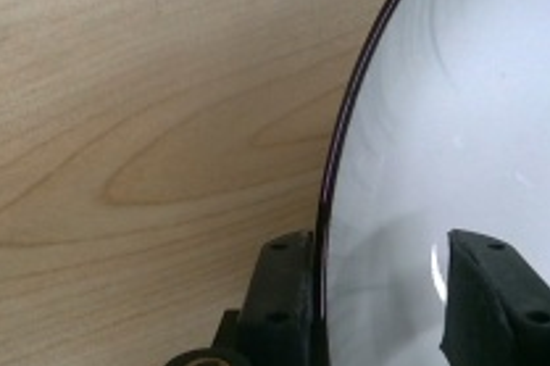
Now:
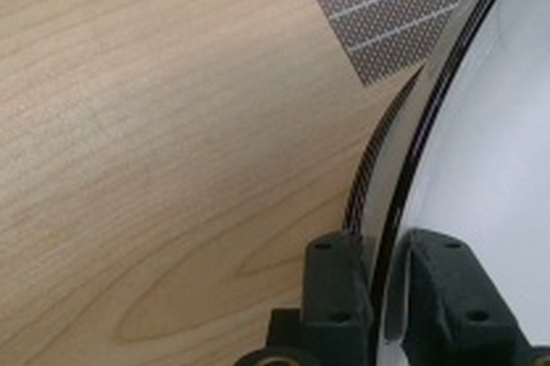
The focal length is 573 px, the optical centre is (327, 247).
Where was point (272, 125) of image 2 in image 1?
out of view
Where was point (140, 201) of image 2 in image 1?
[145, 40]
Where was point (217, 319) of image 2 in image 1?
[220, 194]
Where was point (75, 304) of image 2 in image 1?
[57, 151]
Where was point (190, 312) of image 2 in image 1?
[191, 180]
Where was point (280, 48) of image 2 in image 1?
out of view
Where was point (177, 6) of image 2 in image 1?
out of view
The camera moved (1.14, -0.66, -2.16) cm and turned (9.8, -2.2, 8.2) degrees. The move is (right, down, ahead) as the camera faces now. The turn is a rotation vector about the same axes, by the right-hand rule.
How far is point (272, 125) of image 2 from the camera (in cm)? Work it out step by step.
In image 1: out of view, so can't triangulate
Depth: about 19.8 cm
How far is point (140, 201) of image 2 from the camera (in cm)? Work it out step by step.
In image 1: (145, 40)
Lens distortion: small
Corrected for the turn = (145, 40) rotated by (-9.8, 2.2, -8.2) degrees = (156, 171)
Disparity in y = 171 - 201 = -30 px
Pixels from centre = 171 - 247 = -76 px
Depth = (focal length * move down - pixels from centre * move ahead) / disparity = (573 * (-0.66) - (-76) * (-2.16)) / (-30) = (-378.18 - 164.16) / (-30) = -542.34 / (-30) = 18.1 cm
